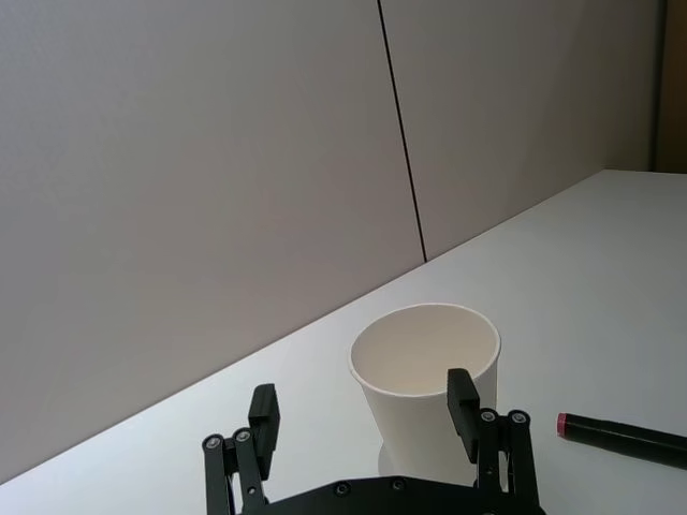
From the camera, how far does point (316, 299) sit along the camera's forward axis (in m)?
0.52

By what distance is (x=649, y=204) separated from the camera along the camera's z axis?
2.014 feet

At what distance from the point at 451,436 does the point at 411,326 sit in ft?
0.25

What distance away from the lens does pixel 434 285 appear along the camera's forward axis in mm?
526

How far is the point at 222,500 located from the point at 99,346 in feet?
1.08

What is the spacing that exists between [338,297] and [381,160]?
7.01 inches

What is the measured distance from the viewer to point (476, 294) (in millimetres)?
489

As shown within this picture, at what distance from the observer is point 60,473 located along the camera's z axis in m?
0.37

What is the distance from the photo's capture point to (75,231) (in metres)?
0.37

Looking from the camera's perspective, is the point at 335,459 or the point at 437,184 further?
the point at 437,184

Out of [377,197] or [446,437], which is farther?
[377,197]

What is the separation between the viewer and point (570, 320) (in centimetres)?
41.4

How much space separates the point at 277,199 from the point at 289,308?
0.427ft

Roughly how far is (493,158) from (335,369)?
1.282 ft

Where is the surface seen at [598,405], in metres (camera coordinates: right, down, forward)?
(0.191, 0.116, 0.316)

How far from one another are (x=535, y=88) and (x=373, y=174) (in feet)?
1.01

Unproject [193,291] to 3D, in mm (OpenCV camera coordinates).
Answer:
(-156, 41, 435)

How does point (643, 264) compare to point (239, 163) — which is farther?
point (643, 264)

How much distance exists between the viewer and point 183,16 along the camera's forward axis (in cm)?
37.4

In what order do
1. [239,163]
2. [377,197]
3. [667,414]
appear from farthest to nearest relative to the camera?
[377,197], [239,163], [667,414]

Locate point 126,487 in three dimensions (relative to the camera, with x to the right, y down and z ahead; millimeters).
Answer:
(-176, 191, 337)

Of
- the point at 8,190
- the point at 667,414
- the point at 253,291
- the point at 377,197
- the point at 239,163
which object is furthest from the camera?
the point at 377,197

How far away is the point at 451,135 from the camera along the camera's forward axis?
1.851 feet
